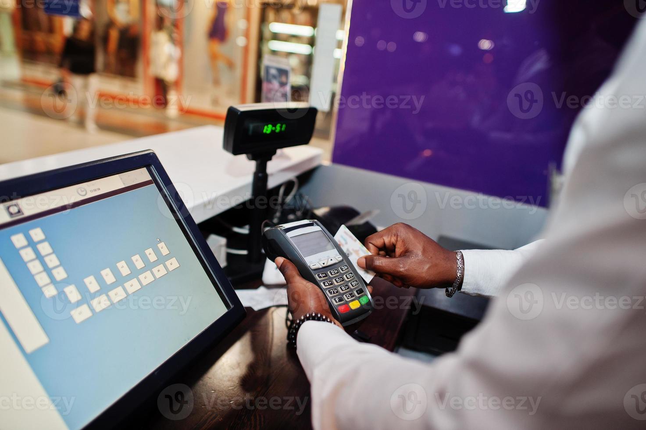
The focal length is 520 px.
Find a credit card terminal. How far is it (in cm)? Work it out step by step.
Pixel: (322, 266)
Opposite edges: (280, 225), (368, 314)
Apparent size = sqrt((368 - 280)^2 + (314 - 225)^2) = 125 px
Physical size ≈ 16.7 cm
Depth = focal length * physical size / apparent size = 520 * 16.7 / 125 = 69.5 cm
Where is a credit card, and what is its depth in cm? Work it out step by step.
Pixel: (353, 251)
Opposite edges: (340, 227), (371, 280)
Apparent size = sqrt((371 - 340)^2 + (280 - 227)^2) = 61 px
Physical size ≈ 8.9 cm
Depth = focal length * physical size / apparent size = 520 * 8.9 / 61 = 75.9 cm
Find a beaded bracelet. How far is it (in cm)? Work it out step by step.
Pixel: (457, 276)
Opposite edges: (452, 296), (461, 252)
Apparent size = sqrt((461 - 452)^2 + (296 - 252)^2) = 45 px
Physical size ≈ 6.6 cm
Depth = focal length * physical size / apparent size = 520 * 6.6 / 45 = 76.3 cm
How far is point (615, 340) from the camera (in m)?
0.392
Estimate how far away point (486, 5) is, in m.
1.102
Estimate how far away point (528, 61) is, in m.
1.103
